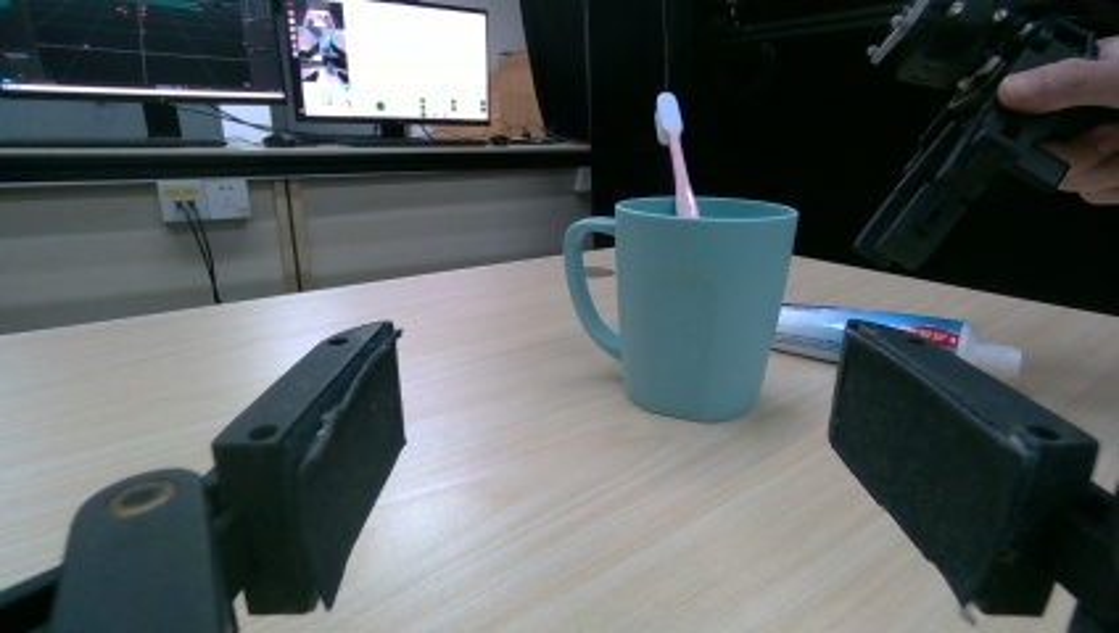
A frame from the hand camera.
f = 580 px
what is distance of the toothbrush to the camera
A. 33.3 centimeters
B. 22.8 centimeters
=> A
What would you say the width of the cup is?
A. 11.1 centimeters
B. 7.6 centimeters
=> A
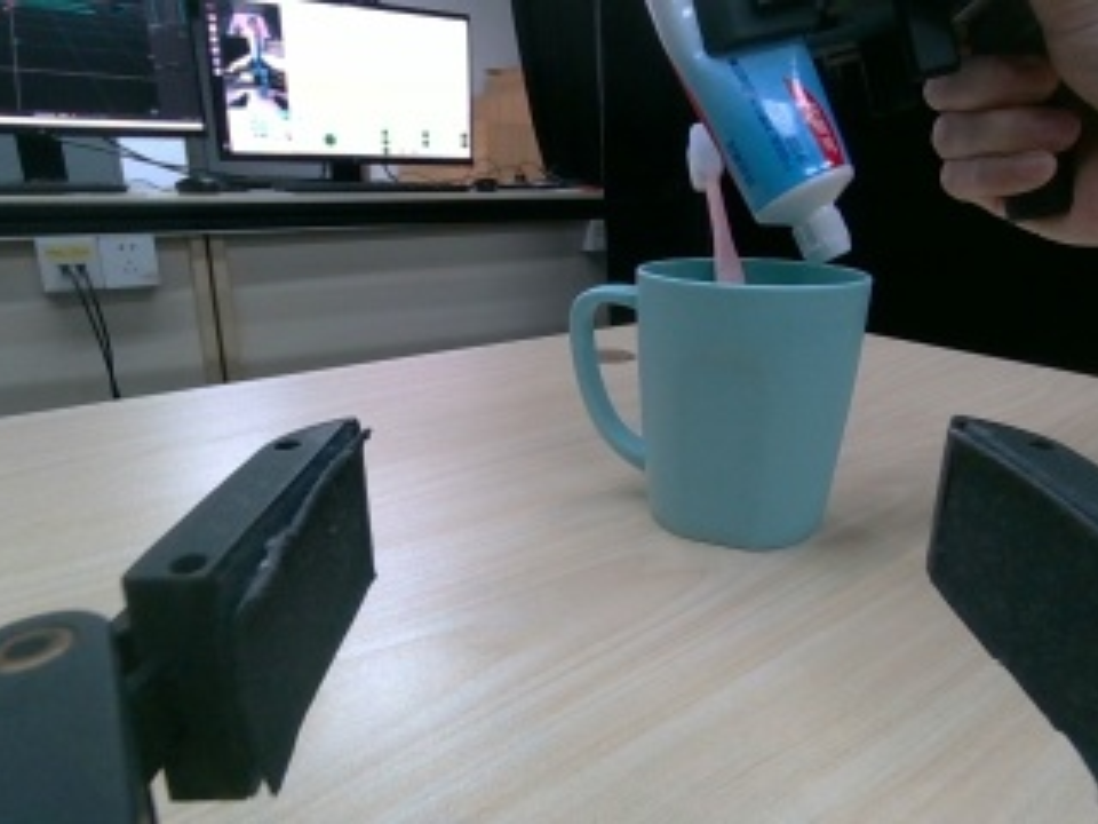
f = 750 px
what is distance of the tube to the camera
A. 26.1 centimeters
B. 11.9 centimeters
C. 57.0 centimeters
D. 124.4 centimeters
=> A
